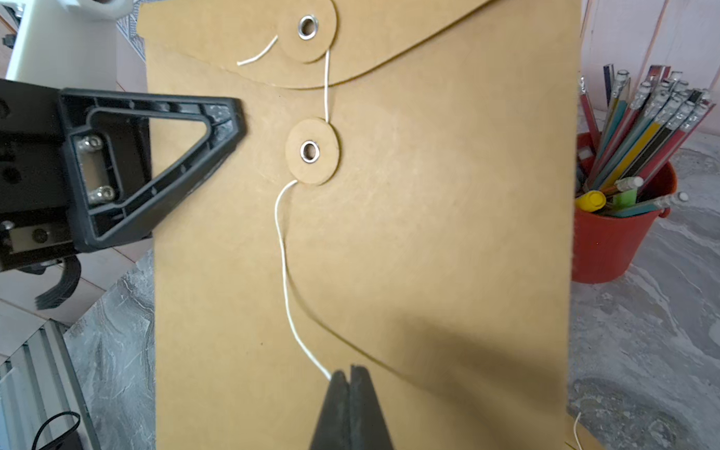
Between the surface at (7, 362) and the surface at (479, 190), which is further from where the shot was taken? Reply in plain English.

The surface at (7, 362), it's more distant.

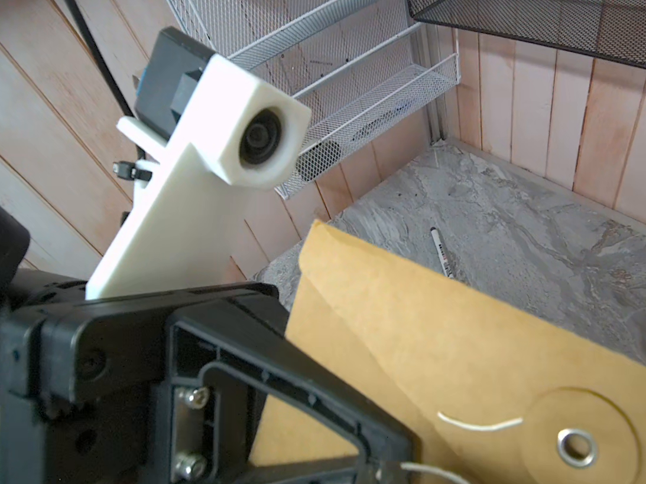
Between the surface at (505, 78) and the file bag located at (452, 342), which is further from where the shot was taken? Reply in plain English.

The surface at (505, 78), it's more distant.

